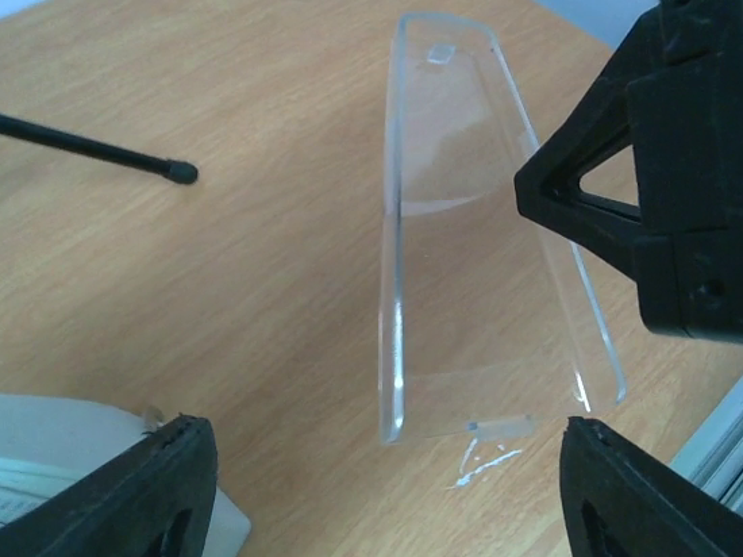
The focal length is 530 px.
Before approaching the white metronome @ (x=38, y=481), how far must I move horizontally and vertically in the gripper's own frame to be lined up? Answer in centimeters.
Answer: left by 12, then down by 7
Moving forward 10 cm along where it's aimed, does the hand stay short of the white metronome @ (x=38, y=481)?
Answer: Nope.
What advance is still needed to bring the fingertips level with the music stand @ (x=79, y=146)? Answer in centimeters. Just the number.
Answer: 27
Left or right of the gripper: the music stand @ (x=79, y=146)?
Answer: left
